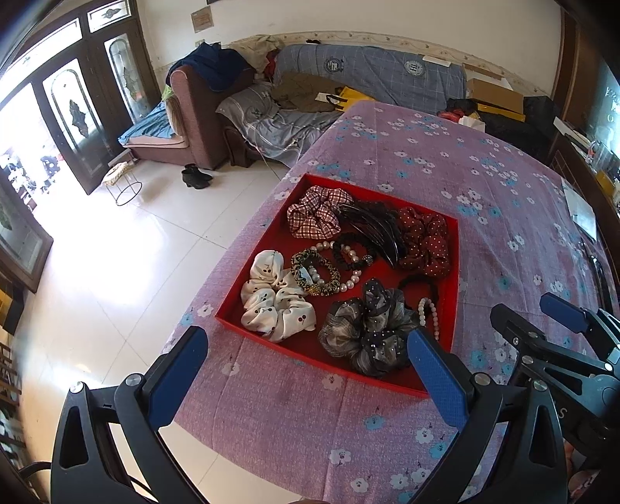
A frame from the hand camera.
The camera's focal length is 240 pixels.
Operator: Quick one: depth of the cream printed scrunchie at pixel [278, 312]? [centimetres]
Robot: It's roughly 23.0 centimetres from the lens.
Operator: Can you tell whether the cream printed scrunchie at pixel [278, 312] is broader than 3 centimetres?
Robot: yes
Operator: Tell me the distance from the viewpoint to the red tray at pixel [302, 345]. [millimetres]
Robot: Approximately 229 millimetres.
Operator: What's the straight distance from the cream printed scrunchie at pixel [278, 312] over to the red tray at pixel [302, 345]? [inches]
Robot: Estimated: 1.6 inches.
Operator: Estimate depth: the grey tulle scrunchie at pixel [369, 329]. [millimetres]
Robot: The grey tulle scrunchie at pixel [369, 329] sits about 203 millimetres away.
